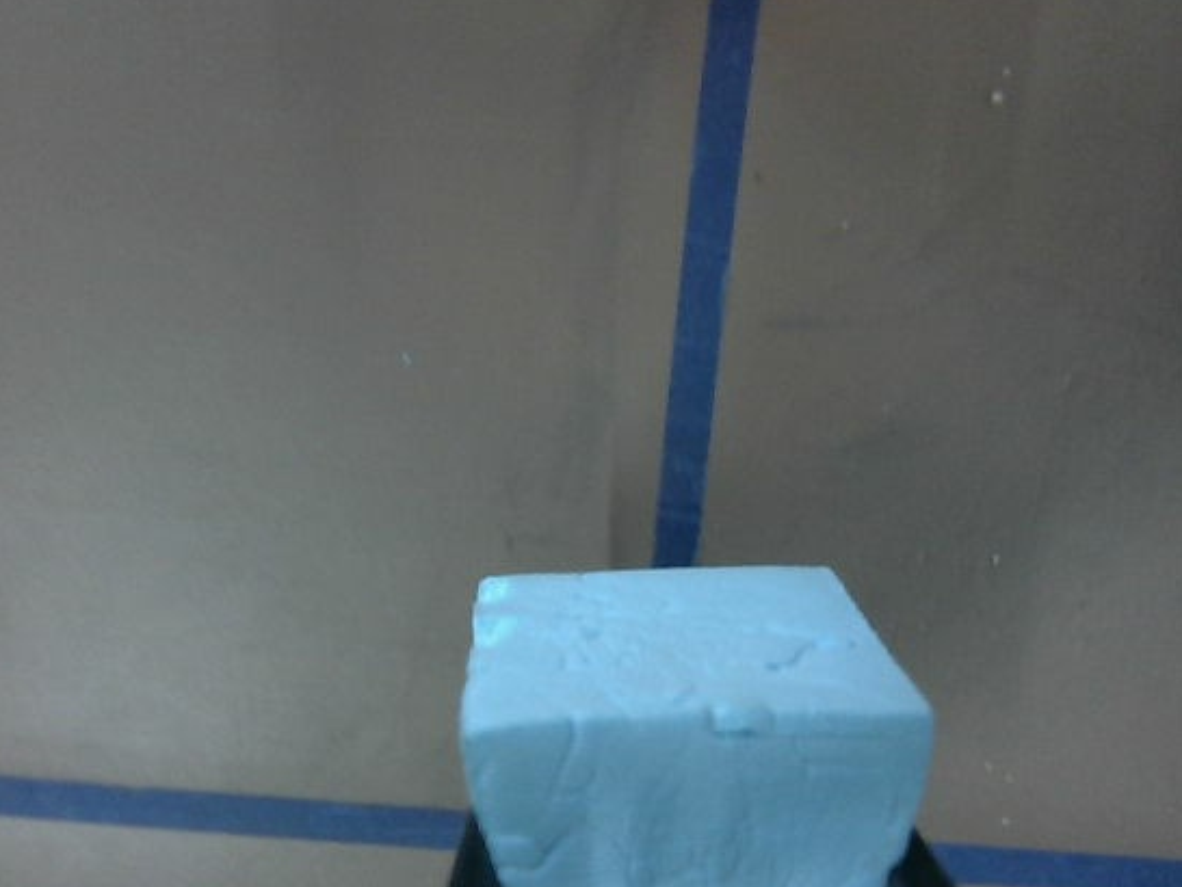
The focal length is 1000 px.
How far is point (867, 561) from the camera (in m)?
0.23
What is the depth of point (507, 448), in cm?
22.7
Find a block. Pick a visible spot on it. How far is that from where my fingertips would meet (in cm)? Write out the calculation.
Where the fingertips would meet: at (684, 858), depth ≈ 16.0 cm
Block: at (698, 743), depth ≈ 12.4 cm
Forward = object depth - fingertip depth = 12.4 - 16.0 = -3.6 cm
Right of the fingertips ≈ -0.1 cm
Down from the fingertips ≈ -2.8 cm
Straight-line distance = √(forward² + right² + down²) = √((-3.6)² + (-0.1)² + (-2.8)²) = 4.6 cm
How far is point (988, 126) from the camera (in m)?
0.22
